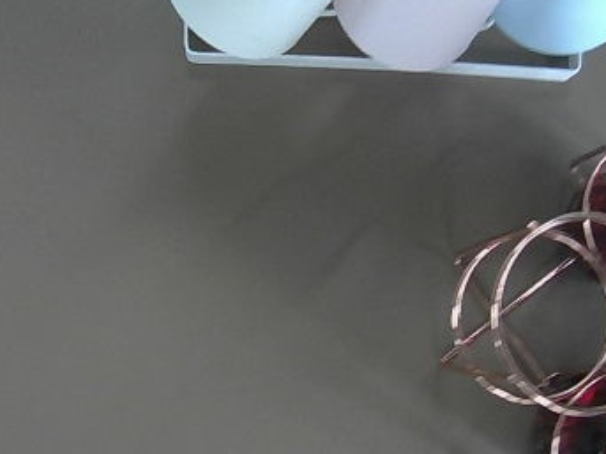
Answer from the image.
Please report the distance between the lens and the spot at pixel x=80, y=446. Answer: approximately 41.6 centimeters
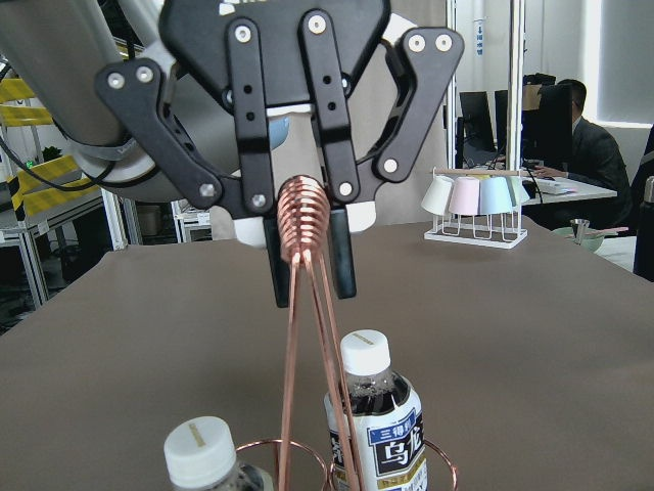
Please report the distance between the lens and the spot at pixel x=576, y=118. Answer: approximately 255.5 centimeters
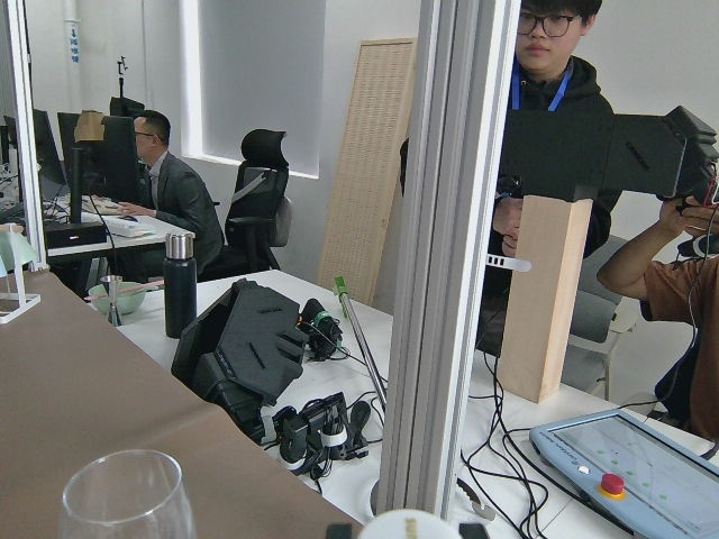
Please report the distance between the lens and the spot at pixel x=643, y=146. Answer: approximately 81.6 centimeters
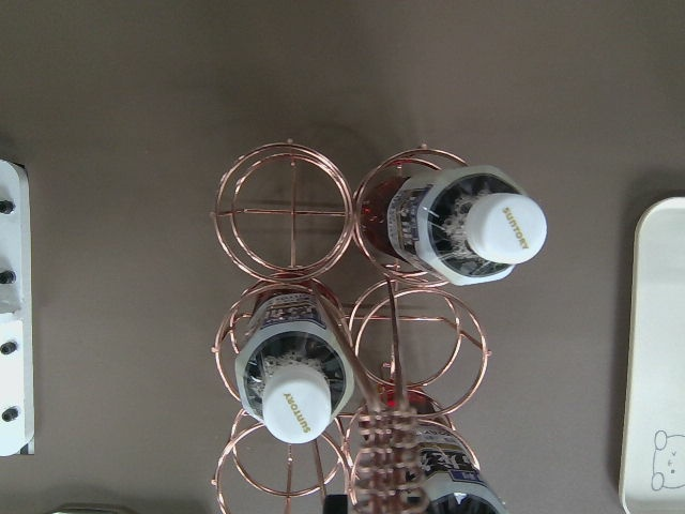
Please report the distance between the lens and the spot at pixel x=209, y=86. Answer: approximately 42.4 centimeters
